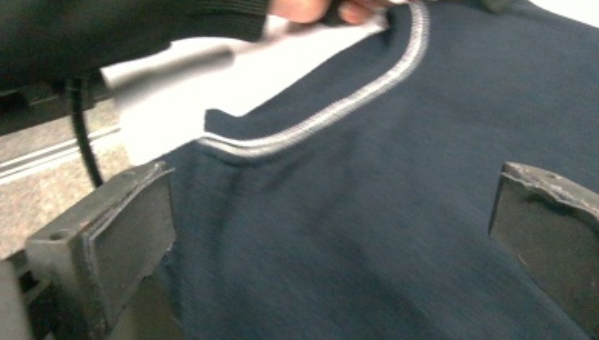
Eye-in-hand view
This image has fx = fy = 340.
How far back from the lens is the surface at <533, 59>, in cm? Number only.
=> 22.0
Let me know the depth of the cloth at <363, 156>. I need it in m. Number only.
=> 0.168
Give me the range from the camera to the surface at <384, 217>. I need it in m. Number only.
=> 0.147
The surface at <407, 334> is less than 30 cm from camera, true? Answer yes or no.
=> yes
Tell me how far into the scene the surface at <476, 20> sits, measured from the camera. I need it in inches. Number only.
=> 9.6
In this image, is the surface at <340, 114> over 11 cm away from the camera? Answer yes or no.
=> yes
